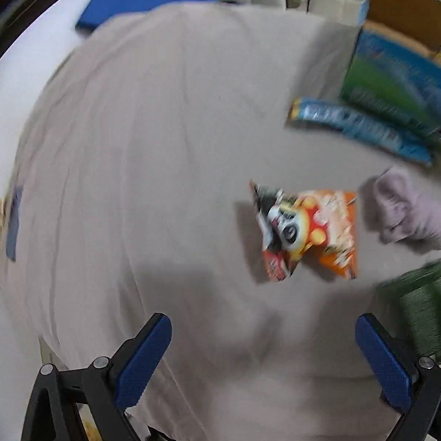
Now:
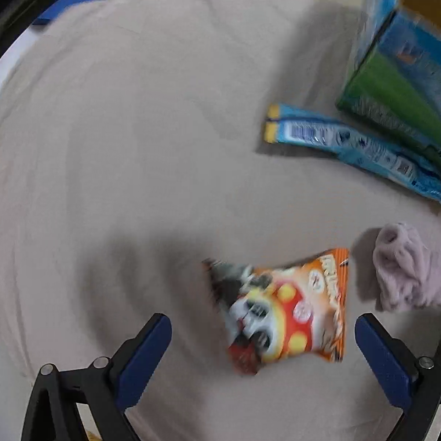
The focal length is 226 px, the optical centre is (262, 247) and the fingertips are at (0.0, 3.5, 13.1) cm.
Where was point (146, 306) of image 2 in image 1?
[196, 234]
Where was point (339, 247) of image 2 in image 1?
[347, 188]
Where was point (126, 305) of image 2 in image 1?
[177, 236]
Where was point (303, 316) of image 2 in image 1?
[322, 220]
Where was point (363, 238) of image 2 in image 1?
[365, 183]
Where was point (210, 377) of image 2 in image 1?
[243, 290]
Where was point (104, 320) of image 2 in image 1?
[150, 262]
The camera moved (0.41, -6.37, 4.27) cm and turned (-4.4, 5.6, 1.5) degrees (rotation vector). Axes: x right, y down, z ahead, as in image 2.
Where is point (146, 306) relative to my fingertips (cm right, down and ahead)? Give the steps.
In image 1: (196, 234)
Lens distortion: too large to triangulate
Depth ≈ 13.6 cm
Right of the camera ≈ -8.0 cm
Down from the camera ≈ 4.0 cm
From the fingertips = (right, down, depth) - fingertips = (-8.0, 4.0, 13.6) - (0.0, 3.5, 13.1) = (-8.0, 0.5, 0.5) cm
Would the fingertips close on that exact spot? no
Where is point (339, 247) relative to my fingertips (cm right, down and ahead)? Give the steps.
In image 1: (347, 188)
Lens distortion: small
Without the rotation = (347, 188) rotated by (4.4, -5.6, -1.5) degrees = (322, 169)
Shift in y = 169 - 247 = -78 px
Pixels from centre = 169 - 247 = -78 px
Depth = (focal length * move down - pixels from centre * move ahead) / shift = (226 * (-6.37) - (-78) * 4.27) / (-78) = (-1439.62 - (-333.06)) / (-78) = -1106.56 / (-78) = 14.2 cm
Right of the camera ≈ 5.0 cm
Down from the camera ≈ -0.1 cm
From the fingertips = (right, down, depth) - fingertips = (5.0, -0.1, 14.2) - (0.0, 3.5, 13.1) = (5.0, -3.6, 1.1) cm
Would the fingertips close on that exact spot? no
